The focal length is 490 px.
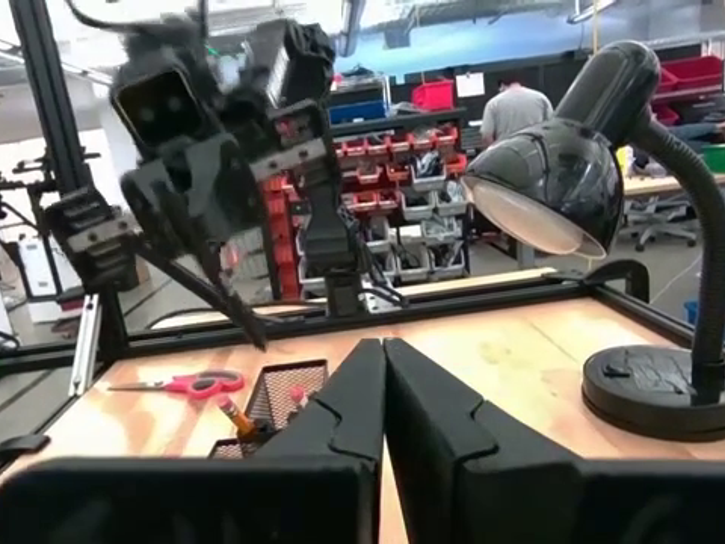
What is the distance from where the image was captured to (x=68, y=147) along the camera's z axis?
65.2 centimetres

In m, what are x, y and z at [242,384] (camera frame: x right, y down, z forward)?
(-0.148, 0.138, 0.593)

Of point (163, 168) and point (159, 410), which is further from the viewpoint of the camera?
point (159, 410)

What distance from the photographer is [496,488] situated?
0.047 m

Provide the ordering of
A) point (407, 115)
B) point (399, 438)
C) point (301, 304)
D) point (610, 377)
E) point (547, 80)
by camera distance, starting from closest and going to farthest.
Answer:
1. point (399, 438)
2. point (610, 377)
3. point (301, 304)
4. point (407, 115)
5. point (547, 80)

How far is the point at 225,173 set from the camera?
0.902 feet

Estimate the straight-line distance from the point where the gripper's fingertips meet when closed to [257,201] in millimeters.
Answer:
205

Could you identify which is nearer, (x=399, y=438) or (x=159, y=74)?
(x=399, y=438)

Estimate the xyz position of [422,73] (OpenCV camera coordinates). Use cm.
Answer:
(55.1, -186.7, 463.6)

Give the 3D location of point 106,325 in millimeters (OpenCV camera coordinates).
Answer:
(-382, 80, 703)

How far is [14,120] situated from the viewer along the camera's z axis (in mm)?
4096

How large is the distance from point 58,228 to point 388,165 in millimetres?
2034

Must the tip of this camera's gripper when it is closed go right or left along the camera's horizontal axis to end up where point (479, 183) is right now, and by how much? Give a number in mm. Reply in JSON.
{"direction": "right", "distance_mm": 89}

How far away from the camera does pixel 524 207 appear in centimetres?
37.5

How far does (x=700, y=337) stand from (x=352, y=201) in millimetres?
1881

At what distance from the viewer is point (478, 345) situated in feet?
2.072

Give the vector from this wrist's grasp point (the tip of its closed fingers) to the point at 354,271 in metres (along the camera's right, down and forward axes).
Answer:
(-0.017, -0.020, 0.623)

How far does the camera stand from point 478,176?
15.30 inches

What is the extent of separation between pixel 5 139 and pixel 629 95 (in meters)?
5.145

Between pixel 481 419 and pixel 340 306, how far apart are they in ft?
2.215

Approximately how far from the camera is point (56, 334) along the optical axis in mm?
3313

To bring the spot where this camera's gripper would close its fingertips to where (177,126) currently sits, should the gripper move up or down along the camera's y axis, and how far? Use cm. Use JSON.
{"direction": "up", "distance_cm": 10.8}

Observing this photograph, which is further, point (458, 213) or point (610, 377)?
point (458, 213)

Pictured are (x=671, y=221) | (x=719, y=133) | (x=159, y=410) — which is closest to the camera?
(x=159, y=410)

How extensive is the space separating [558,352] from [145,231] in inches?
19.34

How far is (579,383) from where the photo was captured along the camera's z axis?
0.514 metres

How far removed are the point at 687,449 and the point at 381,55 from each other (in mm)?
4745
